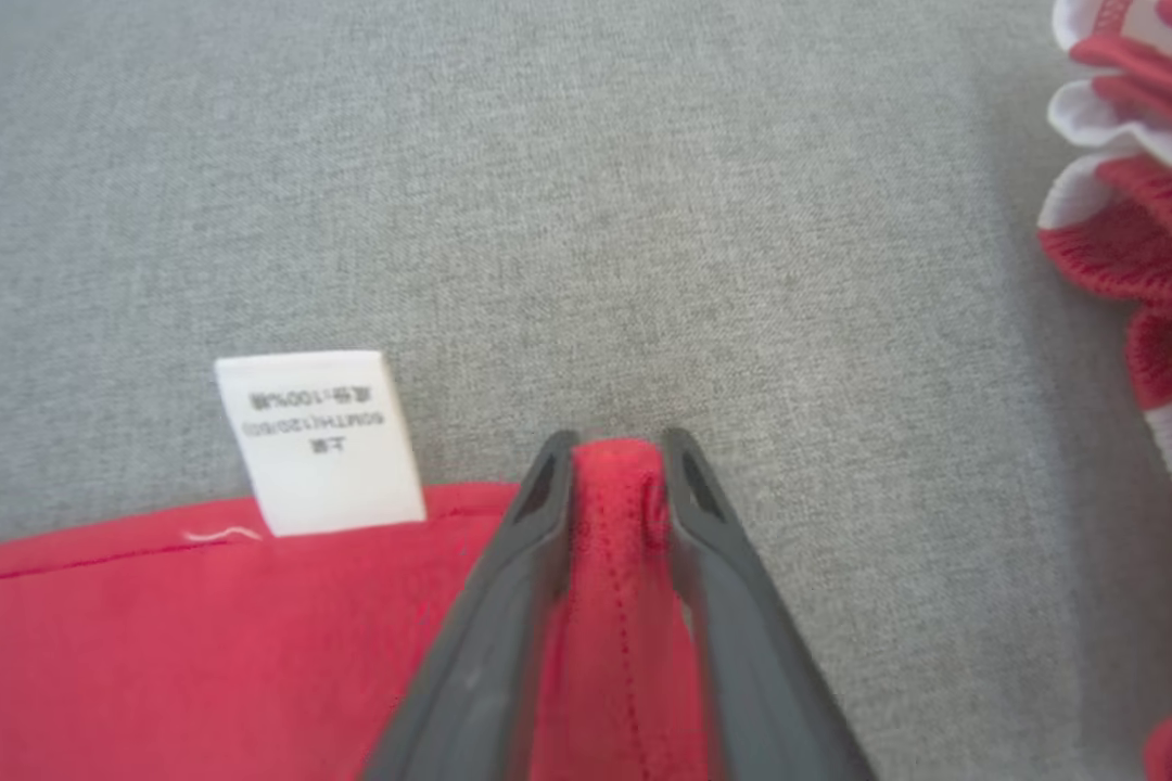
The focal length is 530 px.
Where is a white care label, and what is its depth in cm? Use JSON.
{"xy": [313, 405], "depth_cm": 8.3}
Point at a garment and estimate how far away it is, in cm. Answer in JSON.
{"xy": [177, 647], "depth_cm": 9.6}
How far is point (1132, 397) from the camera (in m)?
0.108
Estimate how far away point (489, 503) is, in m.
0.103
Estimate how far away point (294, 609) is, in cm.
9.8
